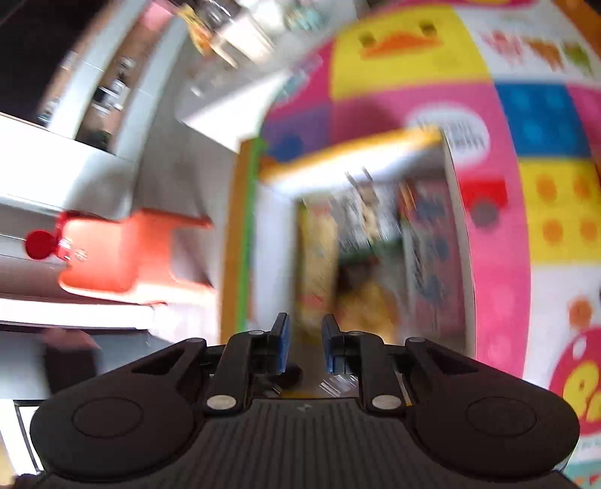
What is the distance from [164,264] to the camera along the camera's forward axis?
3.061ft

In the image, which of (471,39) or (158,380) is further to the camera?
(471,39)

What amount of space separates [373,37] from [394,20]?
52 mm

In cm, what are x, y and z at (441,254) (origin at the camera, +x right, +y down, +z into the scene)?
(10.8, 0.1, 20.5)

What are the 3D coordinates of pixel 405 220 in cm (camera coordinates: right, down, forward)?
(8.4, -2.7, 22.2)

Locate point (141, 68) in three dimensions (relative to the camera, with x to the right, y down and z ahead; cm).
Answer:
(-134.1, -151.9, 164.4)

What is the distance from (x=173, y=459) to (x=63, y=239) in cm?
121.3

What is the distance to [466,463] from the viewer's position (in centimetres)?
3.4

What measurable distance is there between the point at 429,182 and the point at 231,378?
21.5 centimetres

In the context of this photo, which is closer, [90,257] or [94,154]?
[90,257]

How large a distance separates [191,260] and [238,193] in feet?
2.617

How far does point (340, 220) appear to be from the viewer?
0.243 meters

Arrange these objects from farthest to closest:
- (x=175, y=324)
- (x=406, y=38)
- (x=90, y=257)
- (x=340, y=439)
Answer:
(x=175, y=324)
(x=90, y=257)
(x=406, y=38)
(x=340, y=439)

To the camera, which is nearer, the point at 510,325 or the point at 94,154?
the point at 510,325

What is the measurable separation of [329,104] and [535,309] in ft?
1.013

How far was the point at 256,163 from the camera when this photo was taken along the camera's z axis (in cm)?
35.4

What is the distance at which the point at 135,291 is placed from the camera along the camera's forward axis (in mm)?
879

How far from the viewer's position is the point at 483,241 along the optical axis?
0.686 ft

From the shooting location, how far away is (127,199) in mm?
1628

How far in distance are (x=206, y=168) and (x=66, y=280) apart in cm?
82.7

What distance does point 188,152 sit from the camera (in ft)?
4.527

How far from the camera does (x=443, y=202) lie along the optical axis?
8.24 inches

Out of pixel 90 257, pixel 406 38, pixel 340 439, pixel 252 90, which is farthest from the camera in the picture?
pixel 90 257
